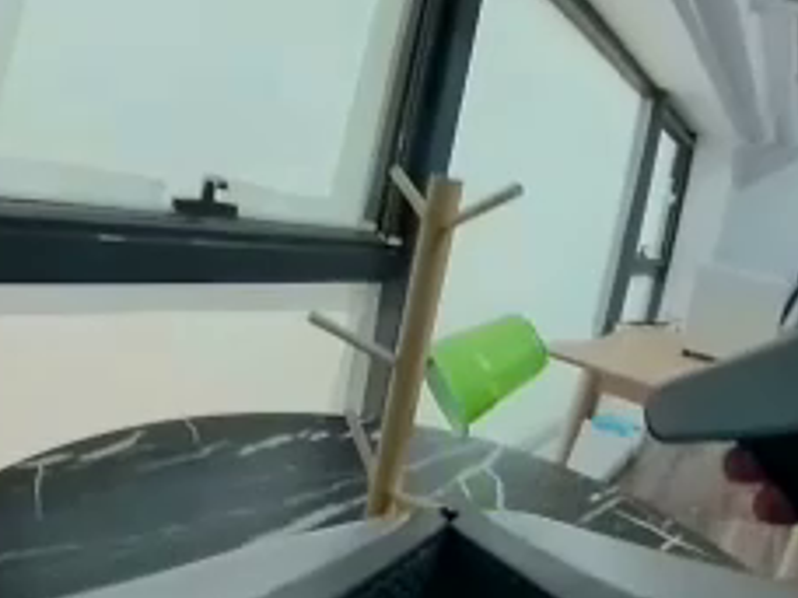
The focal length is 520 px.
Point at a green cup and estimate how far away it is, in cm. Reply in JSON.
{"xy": [488, 365], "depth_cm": 34.5}
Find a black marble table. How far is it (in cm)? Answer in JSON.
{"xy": [82, 501], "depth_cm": 39.6}
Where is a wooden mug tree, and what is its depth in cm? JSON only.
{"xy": [411, 351], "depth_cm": 32.9}
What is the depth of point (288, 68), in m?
0.92
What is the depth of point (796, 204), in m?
3.64
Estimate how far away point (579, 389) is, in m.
1.28
